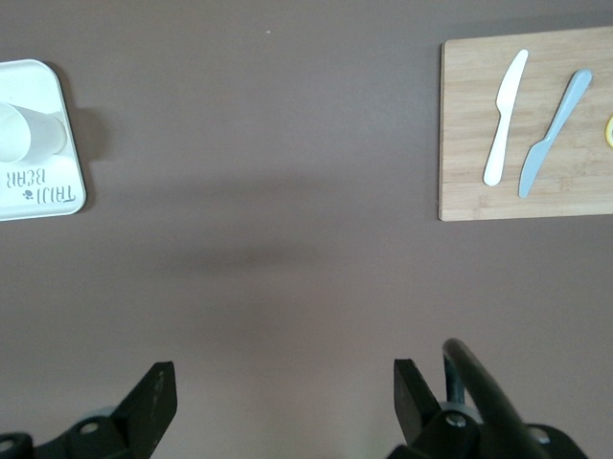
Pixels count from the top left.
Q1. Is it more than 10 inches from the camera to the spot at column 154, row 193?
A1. Yep.

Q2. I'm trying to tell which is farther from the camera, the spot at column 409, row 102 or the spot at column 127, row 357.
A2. spot at column 127, row 357

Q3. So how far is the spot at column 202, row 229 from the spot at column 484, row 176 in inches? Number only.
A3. 16.3

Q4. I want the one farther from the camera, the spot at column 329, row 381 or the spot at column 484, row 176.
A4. spot at column 329, row 381

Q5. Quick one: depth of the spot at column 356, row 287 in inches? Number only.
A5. 22.5

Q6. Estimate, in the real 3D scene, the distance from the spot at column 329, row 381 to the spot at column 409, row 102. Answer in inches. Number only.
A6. 17.7

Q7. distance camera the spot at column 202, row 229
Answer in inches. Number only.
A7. 22.2

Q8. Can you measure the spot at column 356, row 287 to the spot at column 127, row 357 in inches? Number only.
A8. 15.9

